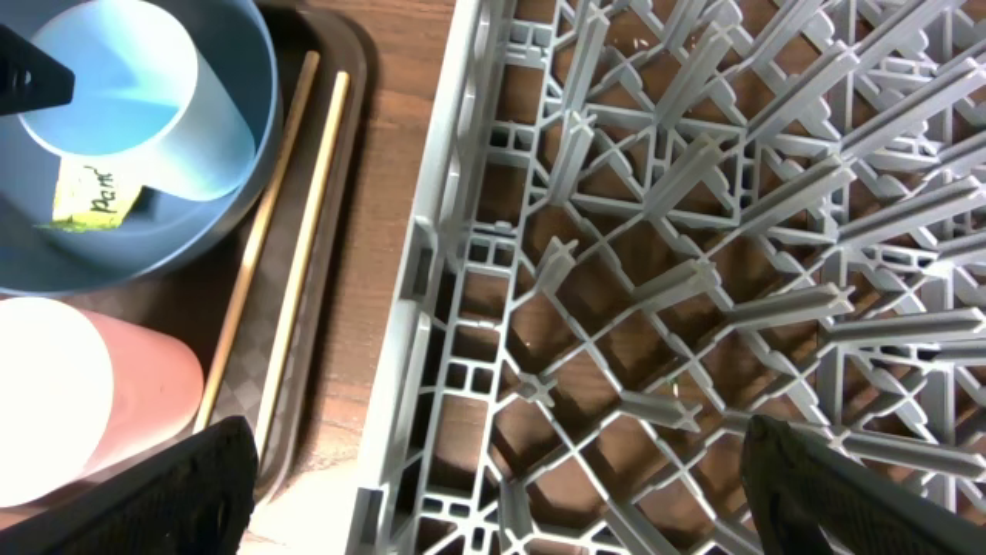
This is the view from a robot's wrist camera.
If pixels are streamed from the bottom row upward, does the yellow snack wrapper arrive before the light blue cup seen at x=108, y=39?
yes

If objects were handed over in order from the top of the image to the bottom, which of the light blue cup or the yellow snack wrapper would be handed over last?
the yellow snack wrapper

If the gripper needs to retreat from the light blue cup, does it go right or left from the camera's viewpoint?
right

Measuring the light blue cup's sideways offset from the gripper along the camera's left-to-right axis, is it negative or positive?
negative

